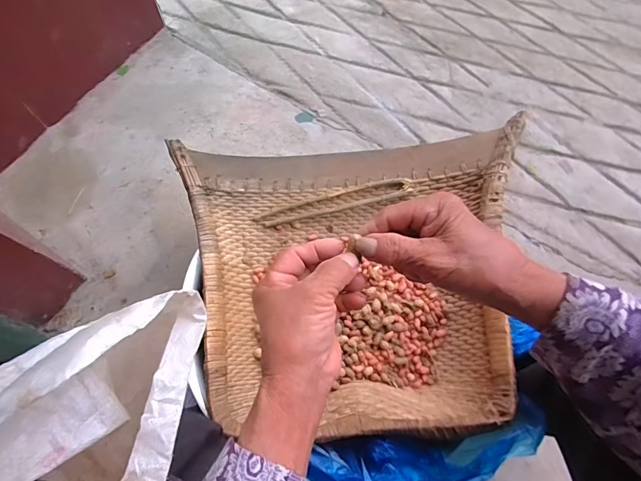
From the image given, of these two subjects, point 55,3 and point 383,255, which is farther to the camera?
point 55,3

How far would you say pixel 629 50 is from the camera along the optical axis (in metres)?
1.199

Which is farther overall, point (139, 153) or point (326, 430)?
point (139, 153)

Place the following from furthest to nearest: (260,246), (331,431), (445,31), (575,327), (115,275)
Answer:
(445,31) → (115,275) → (260,246) → (331,431) → (575,327)

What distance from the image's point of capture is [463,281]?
27.1 centimetres

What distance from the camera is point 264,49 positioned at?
39.80 inches

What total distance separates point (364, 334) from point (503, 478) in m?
0.338

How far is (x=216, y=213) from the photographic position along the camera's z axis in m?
0.603

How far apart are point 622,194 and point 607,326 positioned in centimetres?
83.0

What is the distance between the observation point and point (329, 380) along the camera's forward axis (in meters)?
0.272

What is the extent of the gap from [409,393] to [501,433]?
5.10 inches

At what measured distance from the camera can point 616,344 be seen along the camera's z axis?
26.3 cm

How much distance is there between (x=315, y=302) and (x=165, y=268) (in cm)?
55.6

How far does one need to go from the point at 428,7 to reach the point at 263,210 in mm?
974

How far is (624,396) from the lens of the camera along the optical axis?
0.909 ft

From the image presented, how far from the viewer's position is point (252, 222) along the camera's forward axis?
2.087 ft

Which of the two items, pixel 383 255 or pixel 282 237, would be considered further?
pixel 282 237

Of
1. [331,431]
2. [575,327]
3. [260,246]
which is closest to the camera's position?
[575,327]

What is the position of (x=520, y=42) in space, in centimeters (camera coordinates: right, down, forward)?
(57.1, -56.9, 116.9)

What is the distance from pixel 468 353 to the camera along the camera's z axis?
0.563m

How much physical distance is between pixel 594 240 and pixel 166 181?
88.4 centimetres

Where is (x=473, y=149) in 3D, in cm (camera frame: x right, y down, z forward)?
(23.3, -13.9, 61.9)

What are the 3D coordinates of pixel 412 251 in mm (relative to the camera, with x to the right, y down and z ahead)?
(64, 8, 281)
